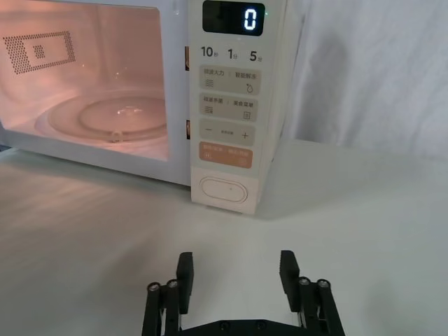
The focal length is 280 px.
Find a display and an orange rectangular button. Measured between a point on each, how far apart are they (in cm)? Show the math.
Display: at (234, 17), depth ≈ 22.5 cm
Orange rectangular button: at (225, 155), depth ≈ 29.5 cm
Offset in the image plane ≈ 11.0 cm
Depth offset = 29.5 - 22.5 = 7.0 cm
Straight-line distance = √(offset in the image plane² + depth offset²) = √(11.0² + 7.0²) = 13.0 cm
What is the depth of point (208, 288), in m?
0.259
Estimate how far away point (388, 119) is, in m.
0.553
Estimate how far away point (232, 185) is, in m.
0.313
